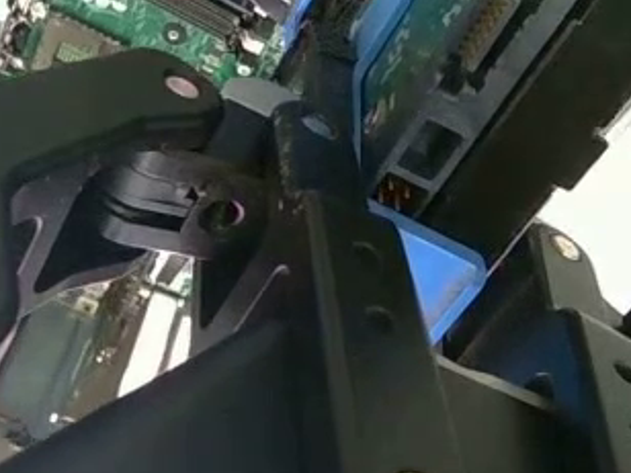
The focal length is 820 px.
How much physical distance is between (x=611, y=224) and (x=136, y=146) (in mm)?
417

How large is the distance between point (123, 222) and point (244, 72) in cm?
31.0

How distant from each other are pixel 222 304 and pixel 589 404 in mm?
47

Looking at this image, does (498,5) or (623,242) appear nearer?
(498,5)

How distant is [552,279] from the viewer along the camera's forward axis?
0.113 metres

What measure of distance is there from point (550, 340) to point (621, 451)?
2.2cm

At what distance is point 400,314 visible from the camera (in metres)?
0.083

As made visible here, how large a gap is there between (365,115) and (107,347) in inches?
14.08

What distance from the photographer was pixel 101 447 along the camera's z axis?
6.5 centimetres

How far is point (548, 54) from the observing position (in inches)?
4.24

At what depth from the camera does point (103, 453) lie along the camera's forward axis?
0.214 ft

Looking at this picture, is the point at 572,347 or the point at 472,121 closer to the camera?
the point at 572,347

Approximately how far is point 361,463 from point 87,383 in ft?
1.306

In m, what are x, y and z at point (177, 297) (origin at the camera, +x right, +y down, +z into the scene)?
(-0.085, 0.037, 0.514)

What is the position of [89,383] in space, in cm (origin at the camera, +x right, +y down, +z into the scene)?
(-11.9, 7.7, 44.0)

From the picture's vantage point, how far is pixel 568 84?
4.31 inches

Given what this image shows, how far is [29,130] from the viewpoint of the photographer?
8.6cm

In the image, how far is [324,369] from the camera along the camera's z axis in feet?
0.241

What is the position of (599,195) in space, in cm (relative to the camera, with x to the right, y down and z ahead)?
(16.2, -2.3, 45.8)

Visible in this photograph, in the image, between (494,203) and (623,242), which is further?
(623,242)

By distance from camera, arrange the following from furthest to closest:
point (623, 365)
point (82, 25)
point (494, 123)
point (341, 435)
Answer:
point (82, 25) > point (494, 123) > point (623, 365) > point (341, 435)

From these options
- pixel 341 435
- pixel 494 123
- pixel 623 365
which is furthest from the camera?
pixel 494 123

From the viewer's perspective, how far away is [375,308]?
82mm
